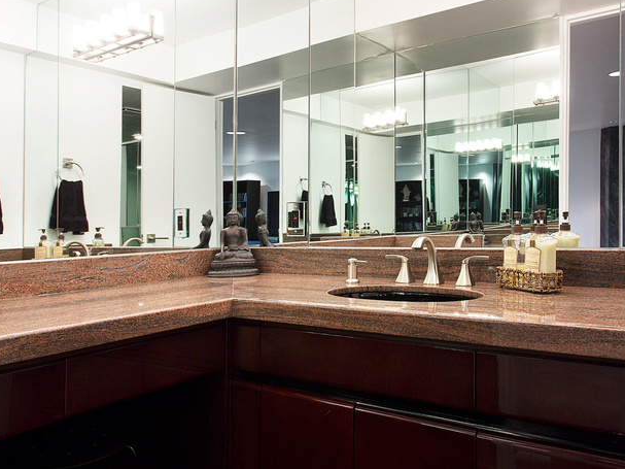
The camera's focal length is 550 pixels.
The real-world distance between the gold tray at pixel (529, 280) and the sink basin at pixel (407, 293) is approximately 36 cm.
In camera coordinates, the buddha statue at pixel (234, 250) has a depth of 199 cm.
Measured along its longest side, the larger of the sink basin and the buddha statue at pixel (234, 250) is the sink basin.
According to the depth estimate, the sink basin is 160 cm from the camera.
